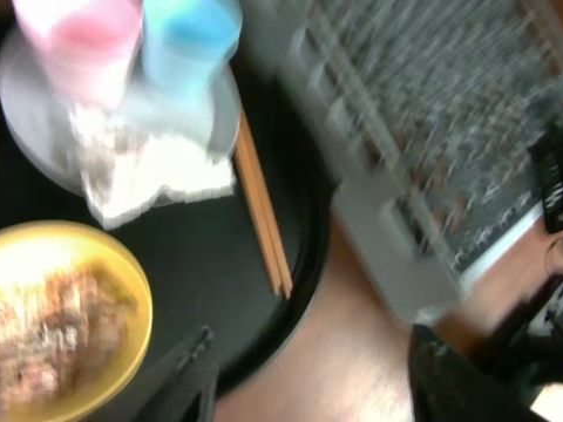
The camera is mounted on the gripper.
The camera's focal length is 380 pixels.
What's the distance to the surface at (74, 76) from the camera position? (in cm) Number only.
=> 29
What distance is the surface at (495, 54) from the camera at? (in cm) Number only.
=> 55
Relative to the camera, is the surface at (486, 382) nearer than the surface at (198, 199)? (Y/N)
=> Y
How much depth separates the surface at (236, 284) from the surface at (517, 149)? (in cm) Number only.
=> 13
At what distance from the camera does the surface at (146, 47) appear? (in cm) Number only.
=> 32
